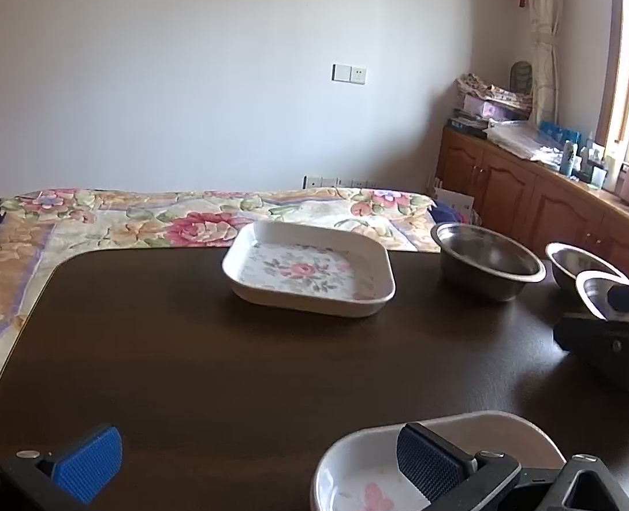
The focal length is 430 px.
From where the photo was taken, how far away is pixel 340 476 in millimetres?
182

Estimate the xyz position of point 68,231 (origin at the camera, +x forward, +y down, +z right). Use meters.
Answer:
(0.960, -0.082, -0.608)

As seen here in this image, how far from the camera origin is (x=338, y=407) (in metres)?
0.25

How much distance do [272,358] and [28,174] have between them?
203.2cm

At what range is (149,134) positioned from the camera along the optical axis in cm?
185.6

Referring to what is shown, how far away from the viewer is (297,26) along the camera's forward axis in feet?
5.98

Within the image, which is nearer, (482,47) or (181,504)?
(181,504)

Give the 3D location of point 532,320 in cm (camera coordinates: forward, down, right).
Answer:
(38.7, 5.6, 21.8)

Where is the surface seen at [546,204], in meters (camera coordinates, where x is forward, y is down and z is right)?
(1.558, -0.241, 0.931)

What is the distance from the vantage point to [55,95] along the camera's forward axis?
1631mm

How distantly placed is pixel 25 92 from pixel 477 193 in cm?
216.8

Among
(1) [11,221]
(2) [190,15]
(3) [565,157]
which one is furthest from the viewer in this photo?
(2) [190,15]

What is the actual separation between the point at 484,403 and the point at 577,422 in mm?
83

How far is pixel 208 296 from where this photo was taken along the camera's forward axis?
0.34 m

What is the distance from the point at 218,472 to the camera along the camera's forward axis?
192 mm

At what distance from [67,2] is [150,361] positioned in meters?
1.97

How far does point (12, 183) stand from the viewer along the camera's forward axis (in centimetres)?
172.1

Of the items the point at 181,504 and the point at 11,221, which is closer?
the point at 181,504

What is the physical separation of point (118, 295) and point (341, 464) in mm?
232

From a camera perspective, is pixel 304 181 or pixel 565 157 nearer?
pixel 565 157

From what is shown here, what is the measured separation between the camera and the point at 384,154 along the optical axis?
7.243ft

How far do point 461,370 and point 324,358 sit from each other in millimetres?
103

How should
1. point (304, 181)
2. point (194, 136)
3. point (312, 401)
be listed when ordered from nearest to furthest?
point (312, 401) < point (194, 136) < point (304, 181)
